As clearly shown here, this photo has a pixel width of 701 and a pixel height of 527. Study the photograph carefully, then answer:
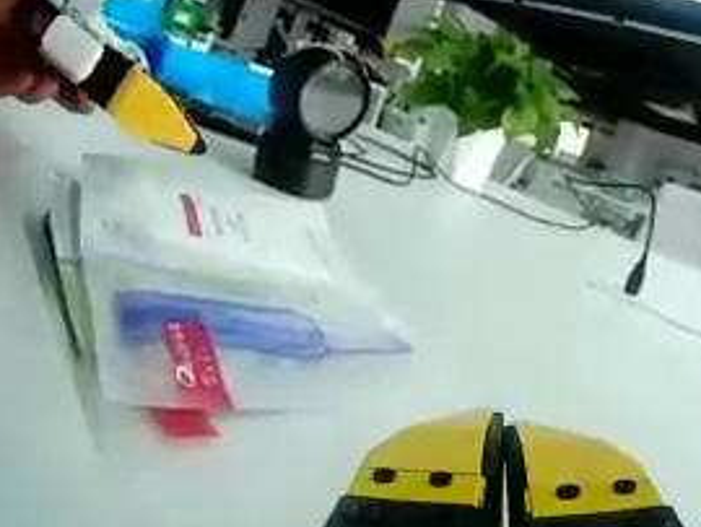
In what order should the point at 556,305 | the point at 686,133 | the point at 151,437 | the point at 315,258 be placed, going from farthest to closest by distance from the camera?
the point at 686,133
the point at 556,305
the point at 315,258
the point at 151,437

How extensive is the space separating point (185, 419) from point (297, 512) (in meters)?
0.05

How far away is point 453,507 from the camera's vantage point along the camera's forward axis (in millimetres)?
81

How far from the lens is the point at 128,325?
0.569ft

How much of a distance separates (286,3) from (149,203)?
5624mm

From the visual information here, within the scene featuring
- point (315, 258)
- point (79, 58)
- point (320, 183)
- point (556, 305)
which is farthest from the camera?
point (320, 183)

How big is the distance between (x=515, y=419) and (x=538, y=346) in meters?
0.10

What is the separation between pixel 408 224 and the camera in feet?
1.78

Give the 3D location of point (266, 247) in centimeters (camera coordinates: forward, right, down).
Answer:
(27.7, -4.3, -0.7)

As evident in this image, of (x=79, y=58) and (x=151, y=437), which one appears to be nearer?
(x=151, y=437)

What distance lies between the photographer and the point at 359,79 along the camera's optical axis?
1.595ft

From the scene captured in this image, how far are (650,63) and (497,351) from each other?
16.301 feet

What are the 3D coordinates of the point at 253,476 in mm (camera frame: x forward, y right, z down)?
(152, -32, 62)

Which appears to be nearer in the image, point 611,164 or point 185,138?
point 185,138

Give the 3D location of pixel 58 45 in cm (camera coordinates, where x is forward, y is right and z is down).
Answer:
(23.7, -15.7, -9.5)

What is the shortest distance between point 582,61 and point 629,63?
0.45 m

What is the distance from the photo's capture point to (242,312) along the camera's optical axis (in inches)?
8.48

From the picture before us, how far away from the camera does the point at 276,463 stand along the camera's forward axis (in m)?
0.16

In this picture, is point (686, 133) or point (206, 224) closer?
point (206, 224)

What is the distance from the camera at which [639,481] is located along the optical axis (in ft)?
0.26

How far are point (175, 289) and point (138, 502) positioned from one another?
0.10 meters

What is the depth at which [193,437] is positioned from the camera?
159mm

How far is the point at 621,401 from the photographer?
0.26 meters
